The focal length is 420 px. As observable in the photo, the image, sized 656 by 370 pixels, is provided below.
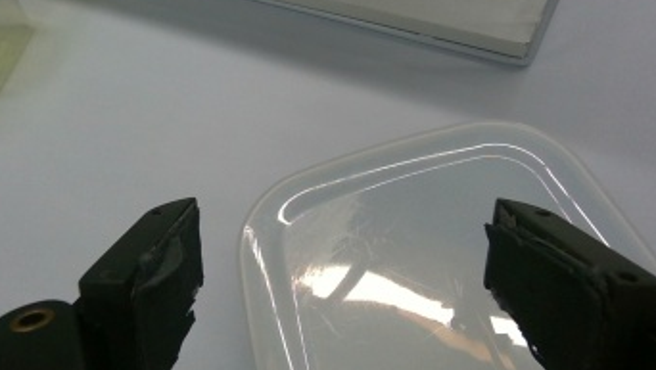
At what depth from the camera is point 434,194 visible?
20.4 centimetres

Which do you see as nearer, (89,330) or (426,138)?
(89,330)

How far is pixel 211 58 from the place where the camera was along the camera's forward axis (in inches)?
10.67

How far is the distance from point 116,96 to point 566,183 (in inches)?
10.30

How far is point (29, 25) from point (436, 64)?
0.304 meters

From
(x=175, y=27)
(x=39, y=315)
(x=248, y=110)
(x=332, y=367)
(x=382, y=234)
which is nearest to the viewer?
(x=39, y=315)

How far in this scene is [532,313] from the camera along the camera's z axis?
0.083 m

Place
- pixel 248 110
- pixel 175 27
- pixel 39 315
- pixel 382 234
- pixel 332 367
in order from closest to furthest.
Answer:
1. pixel 39 315
2. pixel 332 367
3. pixel 382 234
4. pixel 248 110
5. pixel 175 27

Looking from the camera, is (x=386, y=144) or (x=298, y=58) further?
(x=298, y=58)

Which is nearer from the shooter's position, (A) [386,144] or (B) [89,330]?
(B) [89,330]

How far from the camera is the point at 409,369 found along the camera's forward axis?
164mm

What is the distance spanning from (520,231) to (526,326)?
1.9 cm

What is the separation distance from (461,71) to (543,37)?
5.3 cm

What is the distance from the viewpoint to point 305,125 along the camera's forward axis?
0.234m

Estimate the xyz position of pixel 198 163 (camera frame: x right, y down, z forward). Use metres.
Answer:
(-0.072, -0.012, 0.228)

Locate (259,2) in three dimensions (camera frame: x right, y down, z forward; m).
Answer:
(-0.048, -0.128, 0.294)

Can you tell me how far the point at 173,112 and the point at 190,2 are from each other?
0.343 feet

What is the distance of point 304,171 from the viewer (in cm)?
21.8

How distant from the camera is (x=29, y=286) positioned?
0.199m

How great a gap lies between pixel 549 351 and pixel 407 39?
21.6 cm

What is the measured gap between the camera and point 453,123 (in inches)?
8.85

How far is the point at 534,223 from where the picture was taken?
0.086 meters

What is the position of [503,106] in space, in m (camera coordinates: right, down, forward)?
(0.093, -0.042, 0.227)
